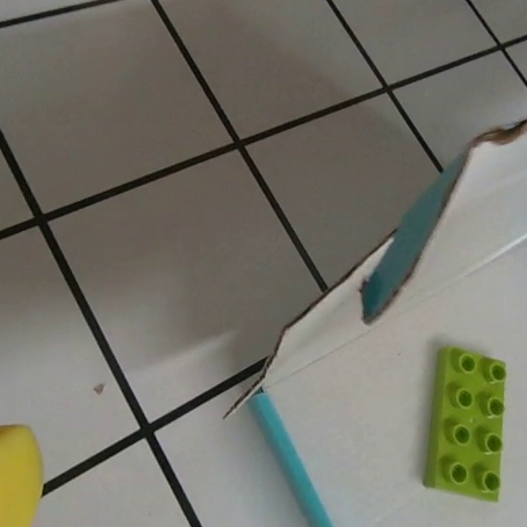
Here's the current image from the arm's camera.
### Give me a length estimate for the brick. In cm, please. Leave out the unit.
6.3

